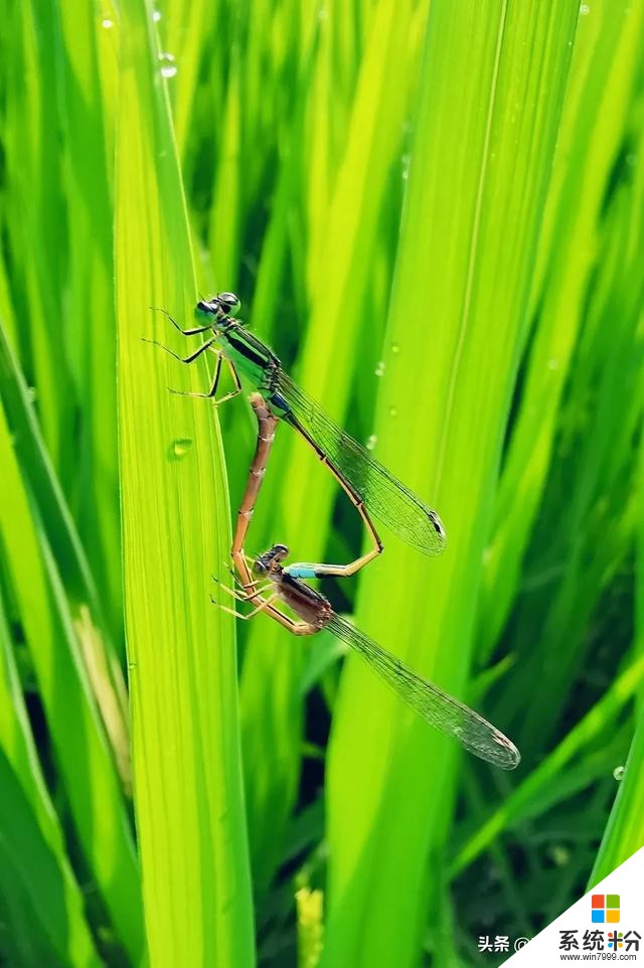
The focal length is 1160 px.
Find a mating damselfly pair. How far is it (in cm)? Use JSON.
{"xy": [364, 498], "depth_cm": 7.5}
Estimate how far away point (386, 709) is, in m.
0.071
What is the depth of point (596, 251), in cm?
8.8
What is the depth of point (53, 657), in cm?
7.1
